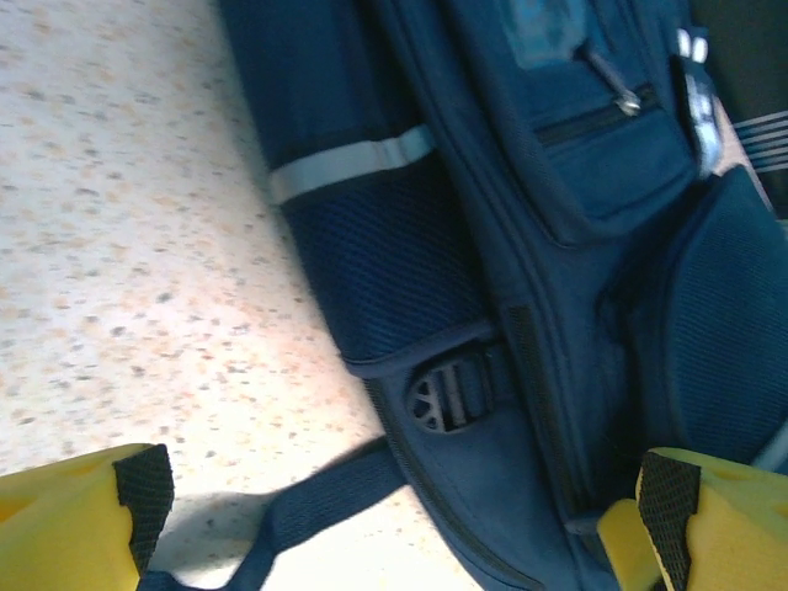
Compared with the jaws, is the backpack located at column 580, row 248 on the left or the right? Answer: right
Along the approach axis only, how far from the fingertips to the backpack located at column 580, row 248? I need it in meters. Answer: 0.107
